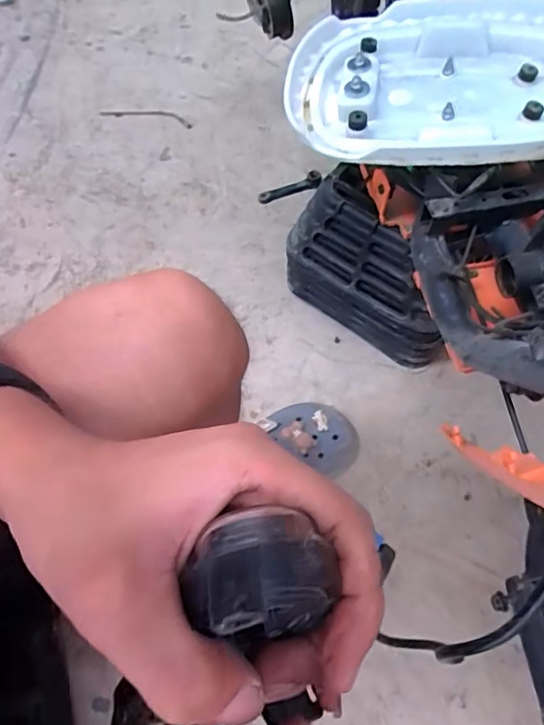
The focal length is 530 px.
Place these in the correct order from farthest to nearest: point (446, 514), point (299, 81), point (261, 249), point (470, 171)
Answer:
1. point (261, 249)
2. point (446, 514)
3. point (299, 81)
4. point (470, 171)

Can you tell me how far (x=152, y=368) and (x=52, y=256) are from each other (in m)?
0.688

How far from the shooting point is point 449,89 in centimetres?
56.6

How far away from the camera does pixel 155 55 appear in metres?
1.065

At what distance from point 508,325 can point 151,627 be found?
14.46 inches

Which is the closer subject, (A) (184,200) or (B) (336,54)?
(B) (336,54)

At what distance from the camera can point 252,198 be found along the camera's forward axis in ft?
3.066

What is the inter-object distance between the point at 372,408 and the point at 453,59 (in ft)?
1.497

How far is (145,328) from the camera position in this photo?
27.9cm

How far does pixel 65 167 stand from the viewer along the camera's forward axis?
96.3 centimetres

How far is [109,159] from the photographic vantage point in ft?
3.126

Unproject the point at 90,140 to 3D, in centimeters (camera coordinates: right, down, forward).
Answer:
(-33.5, -41.1, 97.5)

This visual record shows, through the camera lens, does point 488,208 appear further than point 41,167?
No

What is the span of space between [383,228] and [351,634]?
1.769 ft

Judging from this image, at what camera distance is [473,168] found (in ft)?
1.674

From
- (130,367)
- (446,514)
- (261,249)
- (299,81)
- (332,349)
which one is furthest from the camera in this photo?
(261,249)

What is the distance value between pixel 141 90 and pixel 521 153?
81.3 centimetres

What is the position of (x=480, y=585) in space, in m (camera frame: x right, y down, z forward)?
(0.250, 0.265, 0.633)

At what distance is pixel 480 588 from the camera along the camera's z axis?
631 millimetres

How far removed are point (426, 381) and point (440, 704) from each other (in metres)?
0.388

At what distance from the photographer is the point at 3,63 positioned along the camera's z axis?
3.582 ft

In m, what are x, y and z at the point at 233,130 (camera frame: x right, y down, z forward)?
(-0.076, -0.461, 1.028)

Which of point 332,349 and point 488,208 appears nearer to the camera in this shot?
point 488,208
